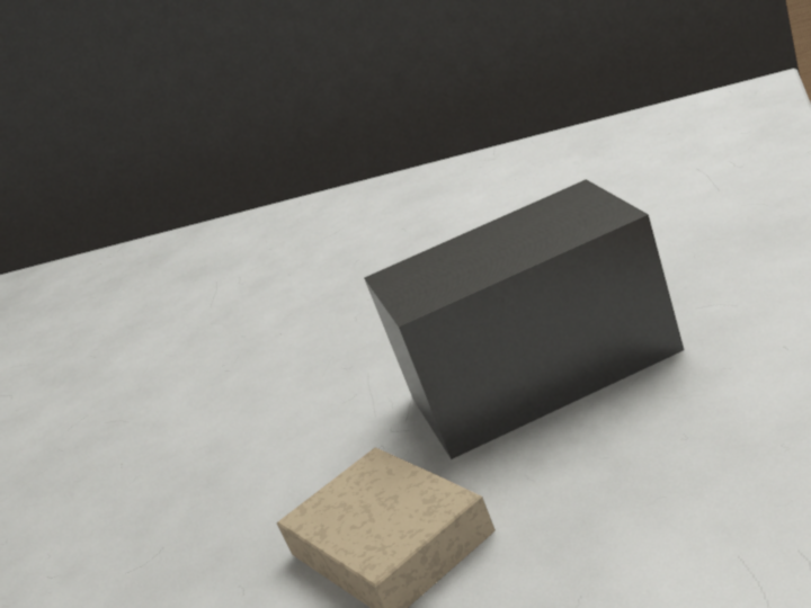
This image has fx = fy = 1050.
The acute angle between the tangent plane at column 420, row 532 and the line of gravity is 90°.
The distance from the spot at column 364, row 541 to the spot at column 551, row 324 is 0.135 metres.
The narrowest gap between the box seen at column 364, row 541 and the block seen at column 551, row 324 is 0.025 metres.
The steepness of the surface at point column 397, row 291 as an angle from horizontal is 0°.
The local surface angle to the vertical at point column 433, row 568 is 0°.
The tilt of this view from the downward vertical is 65°.
